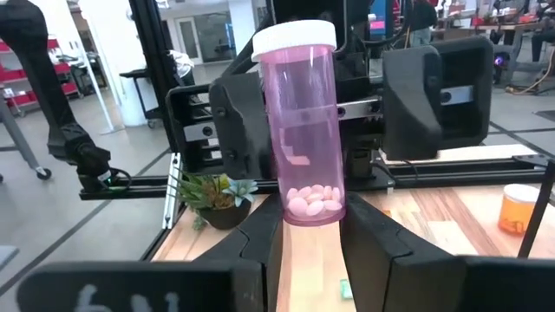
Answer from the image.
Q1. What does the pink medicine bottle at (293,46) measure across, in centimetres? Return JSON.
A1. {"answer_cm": 2}

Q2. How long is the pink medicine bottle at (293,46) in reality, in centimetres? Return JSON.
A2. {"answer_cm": 7}

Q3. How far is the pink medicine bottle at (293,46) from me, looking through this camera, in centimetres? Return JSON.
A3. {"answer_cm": 9}

